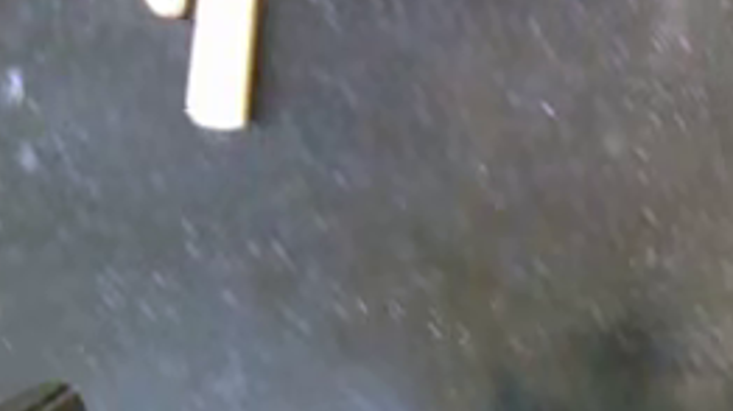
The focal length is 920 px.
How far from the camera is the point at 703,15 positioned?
0.785 feet

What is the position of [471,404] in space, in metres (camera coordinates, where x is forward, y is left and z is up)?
(0.241, -0.028, -0.051)

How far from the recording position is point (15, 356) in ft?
0.92

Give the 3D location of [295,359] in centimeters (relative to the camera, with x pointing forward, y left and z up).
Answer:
(25.6, 1.8, -4.1)

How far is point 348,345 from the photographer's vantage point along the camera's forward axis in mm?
253

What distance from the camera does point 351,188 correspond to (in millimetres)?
260

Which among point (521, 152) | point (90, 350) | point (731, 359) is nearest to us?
point (731, 359)

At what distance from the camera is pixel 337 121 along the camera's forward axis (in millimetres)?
264

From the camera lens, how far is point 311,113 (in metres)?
0.27

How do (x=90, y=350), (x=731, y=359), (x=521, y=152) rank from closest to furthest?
1. (x=731, y=359)
2. (x=521, y=152)
3. (x=90, y=350)

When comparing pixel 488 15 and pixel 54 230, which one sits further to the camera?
pixel 54 230

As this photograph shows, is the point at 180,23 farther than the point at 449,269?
Yes

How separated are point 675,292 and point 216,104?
0.13 metres

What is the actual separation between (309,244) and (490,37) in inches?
3.02

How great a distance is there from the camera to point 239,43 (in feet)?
0.86

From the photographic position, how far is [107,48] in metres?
0.29

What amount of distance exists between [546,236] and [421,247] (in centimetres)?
3.4

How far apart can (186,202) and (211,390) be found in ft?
0.17

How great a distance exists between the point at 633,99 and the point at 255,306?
118 mm

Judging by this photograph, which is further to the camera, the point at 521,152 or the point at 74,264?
the point at 74,264

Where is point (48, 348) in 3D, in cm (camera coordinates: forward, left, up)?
(27.7, 8.6, -3.9)

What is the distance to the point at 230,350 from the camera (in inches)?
10.31

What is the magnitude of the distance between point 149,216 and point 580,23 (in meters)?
0.13
